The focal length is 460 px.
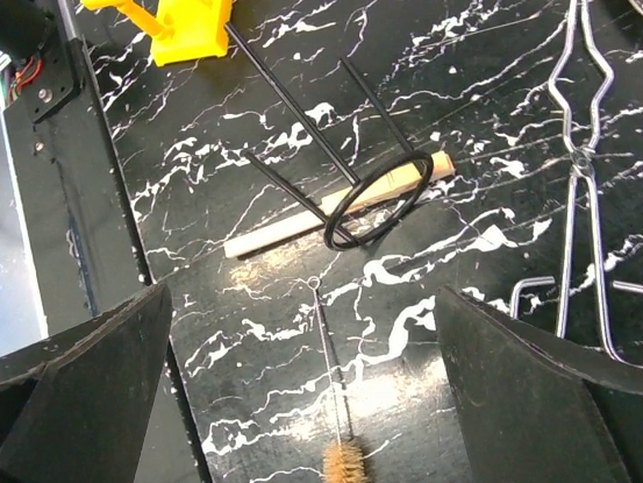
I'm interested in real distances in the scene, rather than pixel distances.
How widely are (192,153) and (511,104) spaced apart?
0.25m

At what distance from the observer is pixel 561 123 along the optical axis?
28.6 cm

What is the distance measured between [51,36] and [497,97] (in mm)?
460

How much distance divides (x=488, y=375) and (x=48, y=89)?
524 millimetres

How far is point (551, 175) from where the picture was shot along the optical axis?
0.28 m

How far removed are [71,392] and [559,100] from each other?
0.30 m

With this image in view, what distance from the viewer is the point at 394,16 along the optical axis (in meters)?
0.34

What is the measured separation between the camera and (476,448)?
0.12m

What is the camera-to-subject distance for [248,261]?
0.35 meters

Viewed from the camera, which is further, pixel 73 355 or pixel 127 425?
pixel 127 425

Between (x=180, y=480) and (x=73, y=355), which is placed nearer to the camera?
(x=73, y=355)

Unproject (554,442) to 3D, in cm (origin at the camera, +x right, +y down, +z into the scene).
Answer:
(4.0, 3.5, 7.9)

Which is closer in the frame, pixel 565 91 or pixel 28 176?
pixel 565 91

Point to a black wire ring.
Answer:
[291, 103]

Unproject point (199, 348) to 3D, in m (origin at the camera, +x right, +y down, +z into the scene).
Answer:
(-0.097, 0.085, 0.358)

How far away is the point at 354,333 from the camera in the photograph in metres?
0.31

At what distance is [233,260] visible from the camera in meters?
0.36

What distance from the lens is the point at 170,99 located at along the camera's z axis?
16.22 inches
